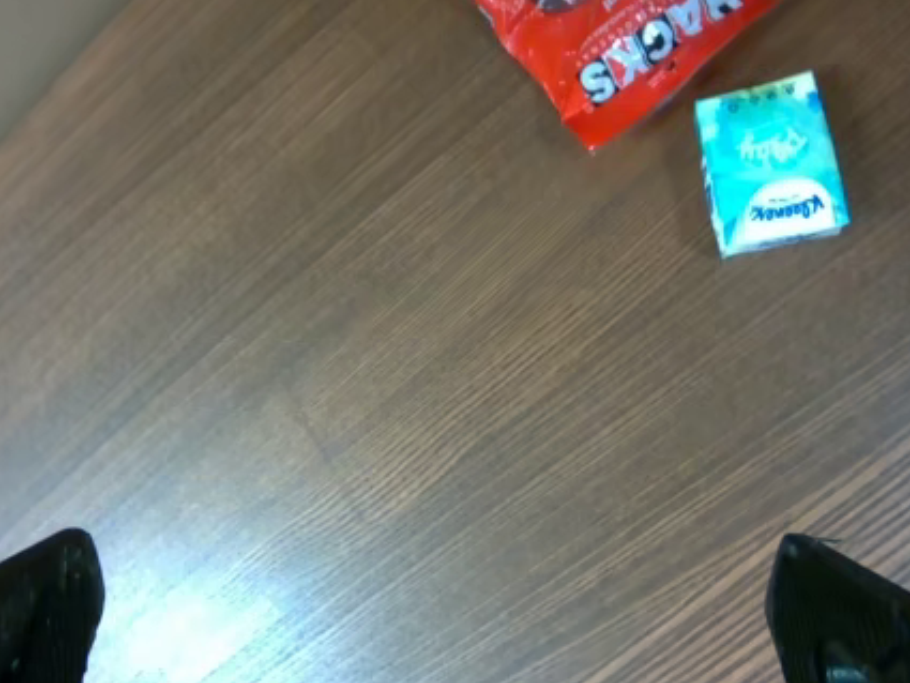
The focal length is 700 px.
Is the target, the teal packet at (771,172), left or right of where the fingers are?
That's right.

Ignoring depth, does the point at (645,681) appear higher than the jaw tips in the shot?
No.

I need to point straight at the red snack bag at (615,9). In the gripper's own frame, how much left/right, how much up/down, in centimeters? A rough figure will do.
The gripper should go 9 centimeters right and 6 centimeters up.

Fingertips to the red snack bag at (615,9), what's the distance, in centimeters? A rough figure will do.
Around 32 centimeters, I'd say.

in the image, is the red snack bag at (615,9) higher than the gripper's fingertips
Yes.

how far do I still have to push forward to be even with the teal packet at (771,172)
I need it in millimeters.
Around 241 millimeters forward.

